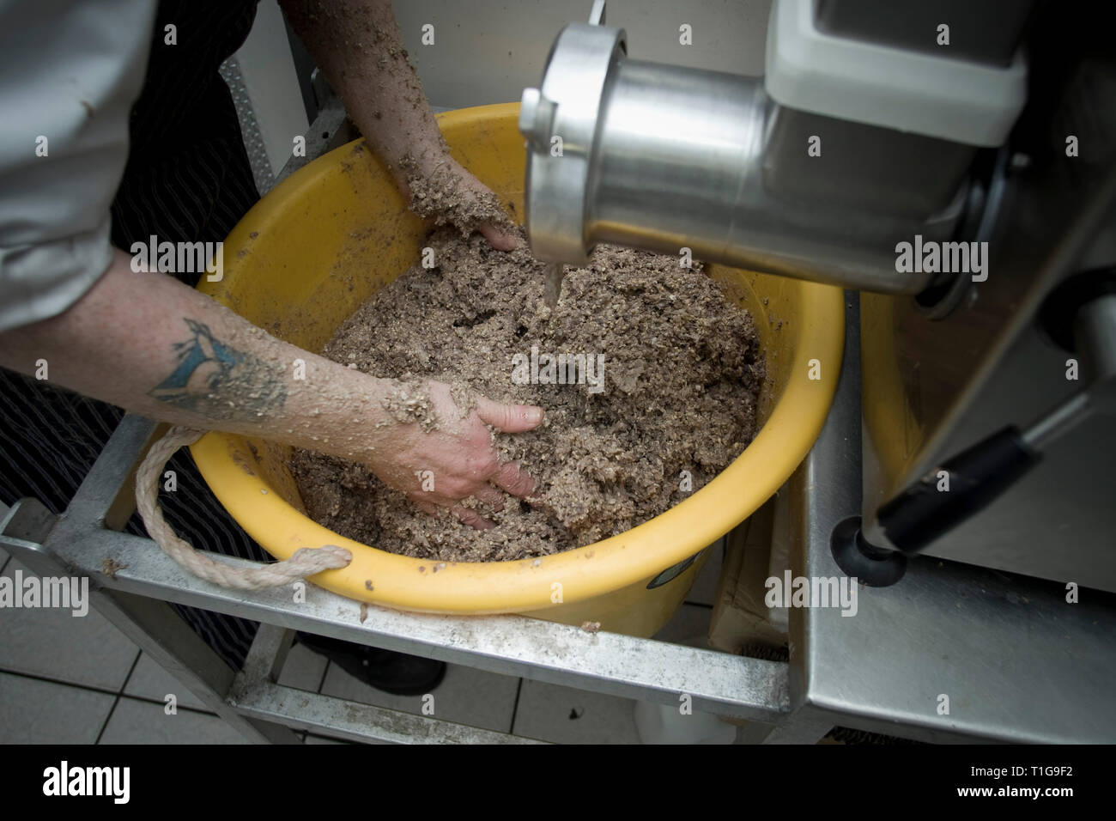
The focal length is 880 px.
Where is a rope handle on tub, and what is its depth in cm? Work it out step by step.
Pixel: (201, 560)
Edge pixels: (136, 477), (297, 580)
Size in the image = sqrt((297 - 136)**2 + (580 - 477)**2) = 191 px
Actual size ~ 13.8 cm
Distance = focal length * actual size / size in the image = 880 * 13.8 / 191 = 63.6 cm
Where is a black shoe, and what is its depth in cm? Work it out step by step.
Pixel: (379, 665)
Edge pixels: (298, 640), (441, 683)
Size in the image = sqrt((441 - 298)**2 + (683 - 640)**2) = 149 px
Actual size ~ 19.8 cm
Distance = focal length * actual size / size in the image = 880 * 19.8 / 149 = 116.9 cm
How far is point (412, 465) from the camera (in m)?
0.703
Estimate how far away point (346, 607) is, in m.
0.643
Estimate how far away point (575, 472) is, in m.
0.746
